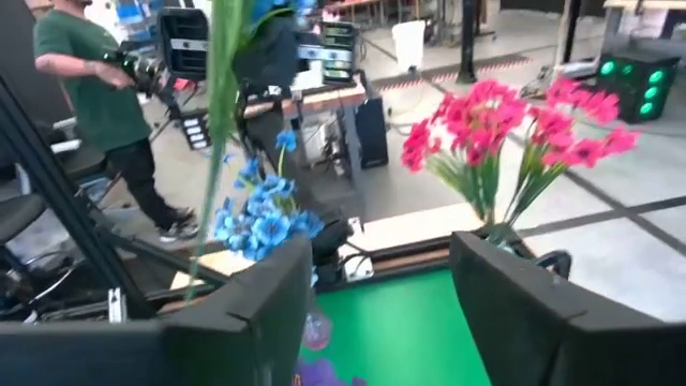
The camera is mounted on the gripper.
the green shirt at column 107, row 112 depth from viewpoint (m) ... 1.59
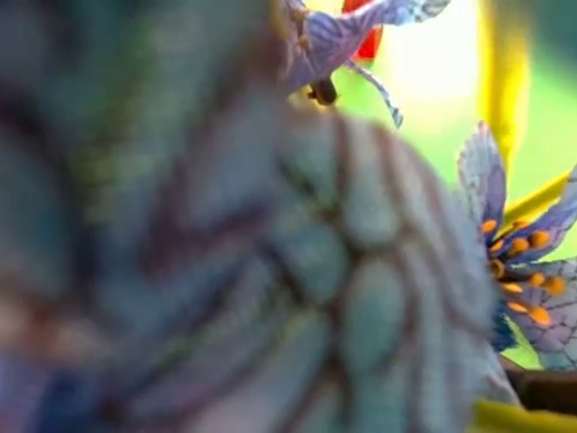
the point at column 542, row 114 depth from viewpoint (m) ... 0.44
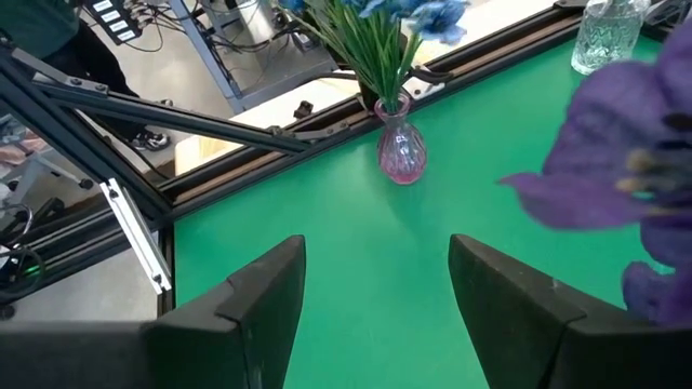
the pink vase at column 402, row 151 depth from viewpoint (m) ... 0.40
